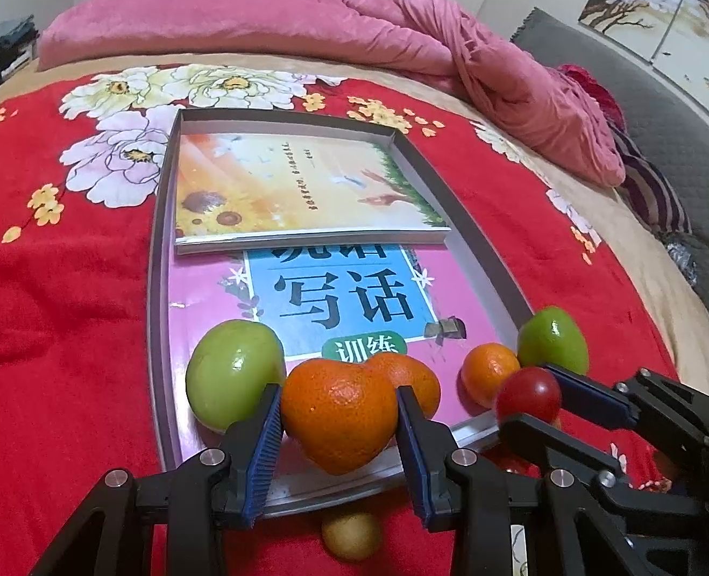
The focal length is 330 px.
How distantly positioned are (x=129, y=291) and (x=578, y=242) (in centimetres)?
47.2

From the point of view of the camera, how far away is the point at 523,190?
386 millimetres

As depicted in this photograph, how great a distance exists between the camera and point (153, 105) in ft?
0.859

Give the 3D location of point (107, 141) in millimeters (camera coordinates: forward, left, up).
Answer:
(212, 215, 135)

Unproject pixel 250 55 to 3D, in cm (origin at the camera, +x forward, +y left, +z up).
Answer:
(47.7, 18.4, 43.1)

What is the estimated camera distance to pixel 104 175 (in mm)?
189

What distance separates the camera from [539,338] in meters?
0.163

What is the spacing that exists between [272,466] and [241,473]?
21mm

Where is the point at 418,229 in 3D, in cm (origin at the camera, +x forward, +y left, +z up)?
(24.6, -4.8, 4.4)

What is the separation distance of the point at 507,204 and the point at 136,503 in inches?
15.72

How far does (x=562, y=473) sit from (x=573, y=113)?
761 mm

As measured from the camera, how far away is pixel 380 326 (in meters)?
0.195

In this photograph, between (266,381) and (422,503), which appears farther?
(266,381)

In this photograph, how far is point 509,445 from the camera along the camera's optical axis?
112mm

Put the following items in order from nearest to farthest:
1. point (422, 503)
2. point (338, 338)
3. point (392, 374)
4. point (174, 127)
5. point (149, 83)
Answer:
point (422, 503), point (392, 374), point (338, 338), point (174, 127), point (149, 83)

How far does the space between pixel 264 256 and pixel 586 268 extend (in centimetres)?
36.5

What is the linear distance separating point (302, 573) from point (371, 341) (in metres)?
0.128

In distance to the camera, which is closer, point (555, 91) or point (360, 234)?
point (360, 234)

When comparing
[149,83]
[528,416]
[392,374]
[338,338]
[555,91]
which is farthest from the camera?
[555,91]

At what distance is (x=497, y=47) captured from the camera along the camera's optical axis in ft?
1.630

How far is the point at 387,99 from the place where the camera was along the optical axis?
41.9 cm

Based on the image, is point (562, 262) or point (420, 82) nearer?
point (562, 262)

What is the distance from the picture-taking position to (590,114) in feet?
2.675
